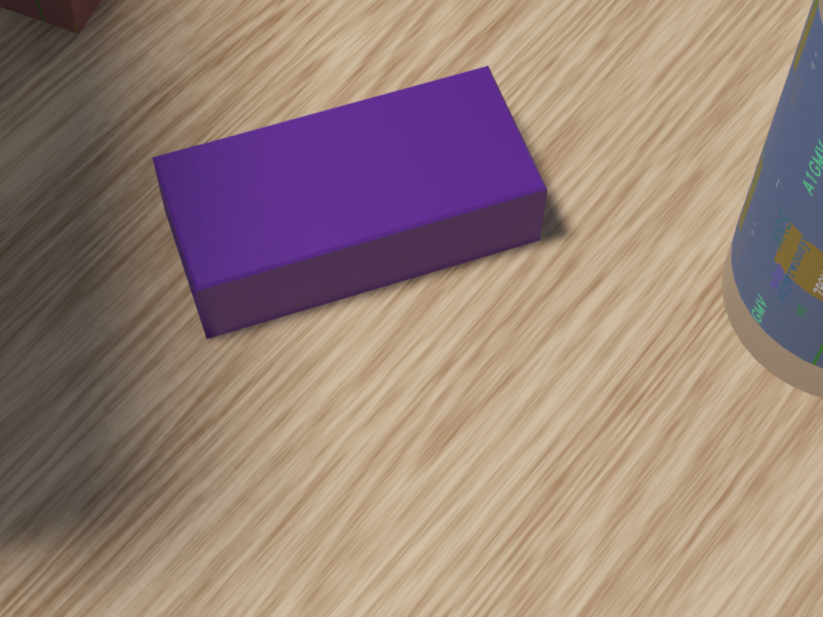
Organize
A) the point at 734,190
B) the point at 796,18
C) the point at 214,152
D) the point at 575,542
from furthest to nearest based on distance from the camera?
the point at 796,18 > the point at 734,190 > the point at 214,152 > the point at 575,542

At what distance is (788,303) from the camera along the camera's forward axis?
0.397 metres

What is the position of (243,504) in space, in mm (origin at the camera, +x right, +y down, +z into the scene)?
(-44, 51, 405)

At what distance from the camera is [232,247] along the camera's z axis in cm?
41.3

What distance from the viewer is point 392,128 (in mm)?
432

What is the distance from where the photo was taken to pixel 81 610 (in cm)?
39.1

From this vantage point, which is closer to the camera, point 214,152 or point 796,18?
point 214,152

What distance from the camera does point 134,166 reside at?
459 mm

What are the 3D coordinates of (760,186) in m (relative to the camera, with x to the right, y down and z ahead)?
(0.088, -0.031, 0.391)

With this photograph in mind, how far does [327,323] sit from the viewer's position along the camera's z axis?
43.3cm

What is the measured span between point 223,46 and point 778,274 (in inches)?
7.46

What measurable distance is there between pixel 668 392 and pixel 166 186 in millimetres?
147

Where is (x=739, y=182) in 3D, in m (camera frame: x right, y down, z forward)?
(0.097, -0.037, 0.457)

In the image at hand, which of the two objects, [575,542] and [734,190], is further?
[734,190]

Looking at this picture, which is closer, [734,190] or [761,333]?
[761,333]

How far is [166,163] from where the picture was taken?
0.426 m

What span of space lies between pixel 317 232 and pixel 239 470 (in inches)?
2.61

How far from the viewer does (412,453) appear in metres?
0.413

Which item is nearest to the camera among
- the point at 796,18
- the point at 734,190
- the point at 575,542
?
the point at 575,542

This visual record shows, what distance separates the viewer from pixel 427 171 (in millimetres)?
425

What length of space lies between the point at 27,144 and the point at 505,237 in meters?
0.146

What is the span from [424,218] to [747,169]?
0.106 metres

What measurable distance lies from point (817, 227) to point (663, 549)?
9.3 centimetres
